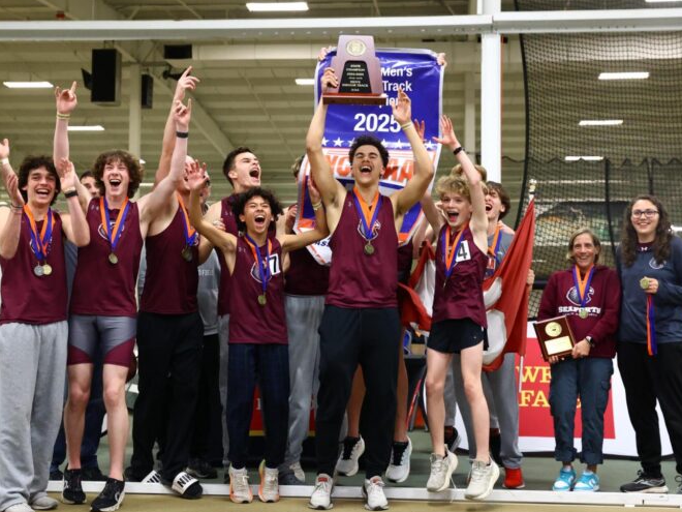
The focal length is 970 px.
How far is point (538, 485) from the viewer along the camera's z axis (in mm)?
5572

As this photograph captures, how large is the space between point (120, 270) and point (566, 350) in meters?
2.42

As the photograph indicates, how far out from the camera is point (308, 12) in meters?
15.2

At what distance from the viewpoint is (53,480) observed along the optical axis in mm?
5184

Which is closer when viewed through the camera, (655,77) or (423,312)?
(423,312)

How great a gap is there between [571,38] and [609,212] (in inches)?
53.3

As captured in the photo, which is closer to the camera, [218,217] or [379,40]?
[218,217]

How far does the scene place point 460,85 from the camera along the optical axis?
1828cm

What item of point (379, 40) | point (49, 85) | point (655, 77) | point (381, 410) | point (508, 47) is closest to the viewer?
point (381, 410)

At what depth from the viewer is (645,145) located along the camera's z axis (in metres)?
7.22

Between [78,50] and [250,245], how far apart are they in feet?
40.9

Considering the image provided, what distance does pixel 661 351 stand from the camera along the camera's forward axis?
5066 mm

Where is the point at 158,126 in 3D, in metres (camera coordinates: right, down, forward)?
(-3.89, -2.76, 20.53)

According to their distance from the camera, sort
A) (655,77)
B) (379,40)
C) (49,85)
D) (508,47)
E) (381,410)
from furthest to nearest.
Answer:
(49,85) > (508,47) > (379,40) > (655,77) > (381,410)

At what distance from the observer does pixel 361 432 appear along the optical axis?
4.83m

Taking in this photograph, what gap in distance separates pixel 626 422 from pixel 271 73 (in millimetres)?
12423

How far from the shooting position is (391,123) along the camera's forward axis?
5.43m

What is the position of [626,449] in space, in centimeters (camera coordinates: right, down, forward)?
(191, 129, 648)

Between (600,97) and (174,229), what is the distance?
12.0ft

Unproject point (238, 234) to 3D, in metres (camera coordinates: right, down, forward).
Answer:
(-0.54, -0.11, 5.08)

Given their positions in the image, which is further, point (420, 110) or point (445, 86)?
point (445, 86)

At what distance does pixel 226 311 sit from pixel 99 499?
48.1 inches

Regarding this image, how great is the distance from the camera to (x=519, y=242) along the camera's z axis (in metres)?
5.18
